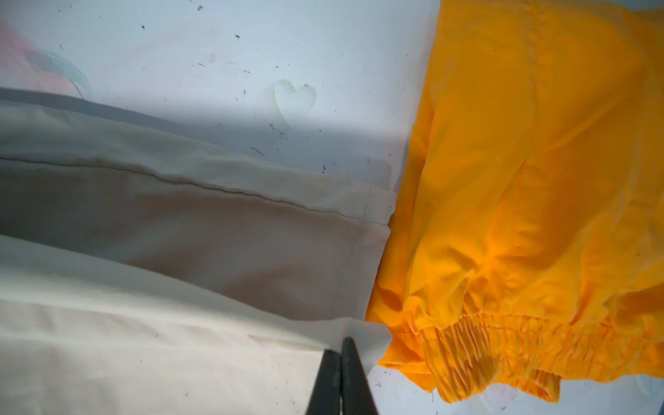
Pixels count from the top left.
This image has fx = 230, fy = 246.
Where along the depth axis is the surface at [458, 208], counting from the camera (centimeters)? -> Close to 14.9 cm.
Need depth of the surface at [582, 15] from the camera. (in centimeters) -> Around 14.0 cm.
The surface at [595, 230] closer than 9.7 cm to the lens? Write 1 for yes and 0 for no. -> 0
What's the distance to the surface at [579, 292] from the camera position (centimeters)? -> About 14.1 cm from the camera.
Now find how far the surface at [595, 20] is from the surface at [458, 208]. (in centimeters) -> About 12.8 cm, straight-line.
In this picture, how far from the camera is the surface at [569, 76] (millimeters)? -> It's 141 mm away.
